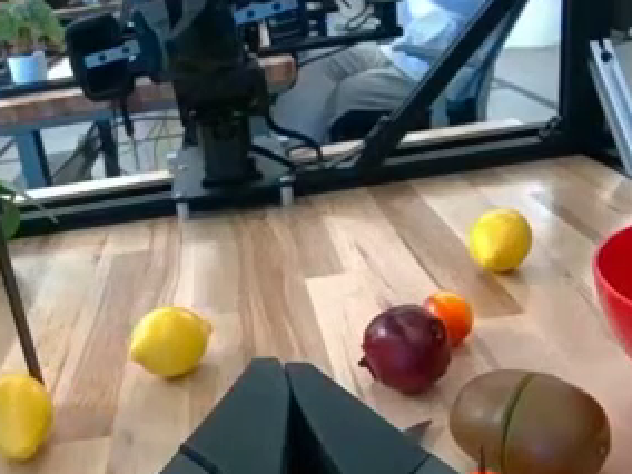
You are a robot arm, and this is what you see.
How far off is the point at (216, 470) from whoever took this picture, in centimeters? 6.8 centimeters
how far the point at (301, 208) from the point at (508, 179)
Use centimeters. 20.3 centimeters
delta depth the point at (301, 208) vs the point at (530, 348), in centimeters? 26.4 centimeters
depth from camera for the point at (10, 455)
Use centimeters. 37.3 centimeters
Let me check the distance from the point at (10, 455) to the point at (7, 383). Use centimeters. 3.9 centimeters
What's the distance to the point at (508, 179) from the camera position, in centimeters? 73.6 centimeters
Distance from the point at (216, 470) to the point at (1, 103), in centimeters? 171.3 centimeters
